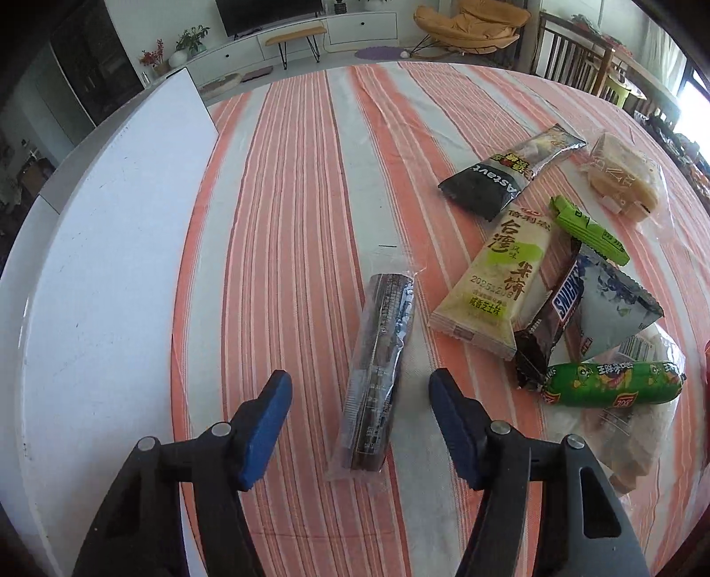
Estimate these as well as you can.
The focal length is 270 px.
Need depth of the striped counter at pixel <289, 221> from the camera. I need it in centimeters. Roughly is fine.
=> 17 cm, roughly.
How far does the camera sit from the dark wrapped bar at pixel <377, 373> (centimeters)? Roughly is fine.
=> I'd say 12 cm.
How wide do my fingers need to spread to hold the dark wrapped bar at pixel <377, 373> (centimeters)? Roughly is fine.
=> Just about 2 cm.
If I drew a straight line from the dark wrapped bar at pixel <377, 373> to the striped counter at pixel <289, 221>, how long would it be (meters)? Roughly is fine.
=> That's roughly 0.11 m.
